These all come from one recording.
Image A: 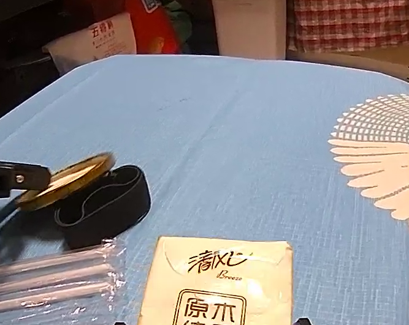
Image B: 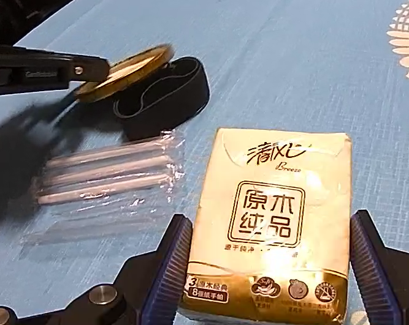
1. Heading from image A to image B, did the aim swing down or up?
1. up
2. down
2
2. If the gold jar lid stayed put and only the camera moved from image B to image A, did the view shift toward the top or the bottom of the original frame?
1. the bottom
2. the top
2
